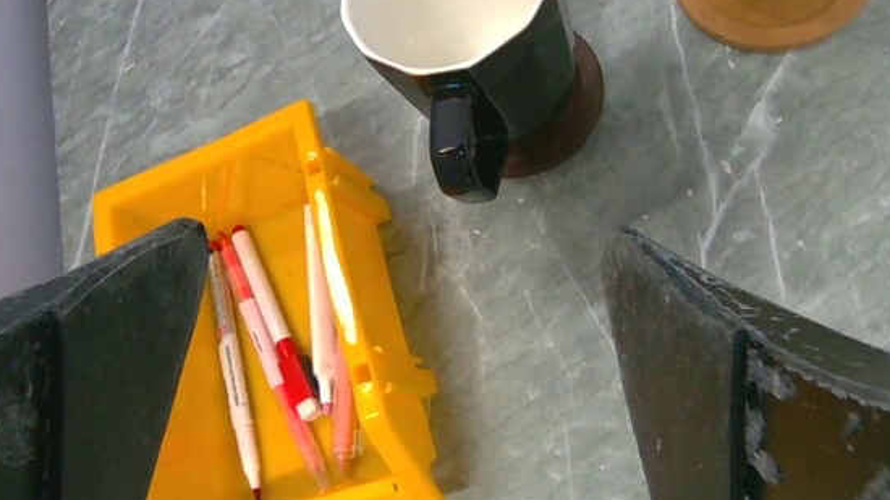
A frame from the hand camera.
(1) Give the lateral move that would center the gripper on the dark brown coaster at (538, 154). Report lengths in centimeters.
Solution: right 5.8
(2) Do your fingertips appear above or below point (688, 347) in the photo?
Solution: above
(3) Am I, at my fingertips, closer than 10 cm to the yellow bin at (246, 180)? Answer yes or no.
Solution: no
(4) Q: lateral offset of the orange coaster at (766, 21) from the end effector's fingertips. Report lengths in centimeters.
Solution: right 16.4
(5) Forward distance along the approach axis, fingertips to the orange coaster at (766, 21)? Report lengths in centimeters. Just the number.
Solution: 17.6
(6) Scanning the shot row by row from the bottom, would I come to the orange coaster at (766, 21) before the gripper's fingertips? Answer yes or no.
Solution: no
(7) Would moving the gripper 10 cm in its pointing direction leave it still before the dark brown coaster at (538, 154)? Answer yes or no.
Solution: yes
